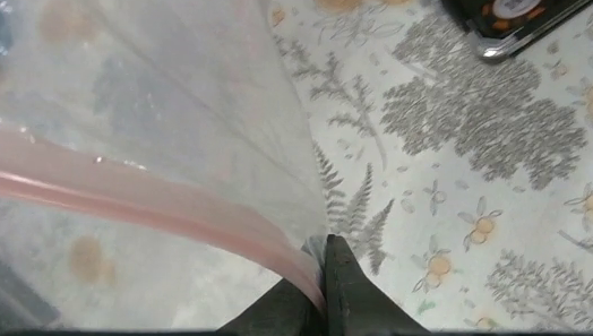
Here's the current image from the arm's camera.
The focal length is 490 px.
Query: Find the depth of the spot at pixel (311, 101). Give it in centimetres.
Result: 34.0 centimetres
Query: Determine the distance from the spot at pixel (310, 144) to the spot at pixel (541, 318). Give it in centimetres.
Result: 18.0 centimetres
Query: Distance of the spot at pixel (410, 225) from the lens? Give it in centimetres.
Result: 30.2 centimetres
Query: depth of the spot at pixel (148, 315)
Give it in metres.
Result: 0.387 metres
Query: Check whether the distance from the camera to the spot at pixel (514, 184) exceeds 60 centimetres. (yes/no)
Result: No
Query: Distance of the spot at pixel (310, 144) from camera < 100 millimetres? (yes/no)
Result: No
